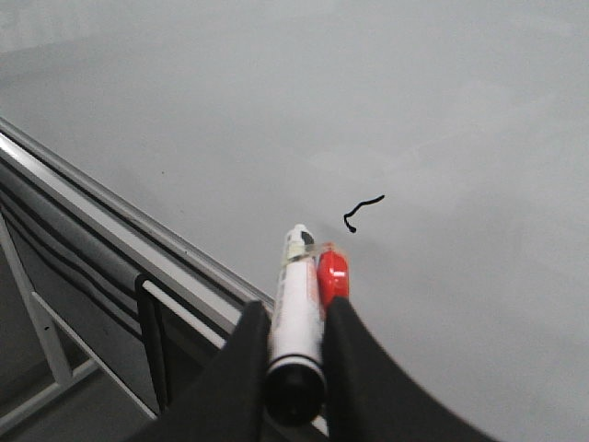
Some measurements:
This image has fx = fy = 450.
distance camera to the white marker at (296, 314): 11 cm
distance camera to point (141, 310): 54 cm
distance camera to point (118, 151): 43 cm
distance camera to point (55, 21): 40 cm
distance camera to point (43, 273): 75 cm
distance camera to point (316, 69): 25 cm
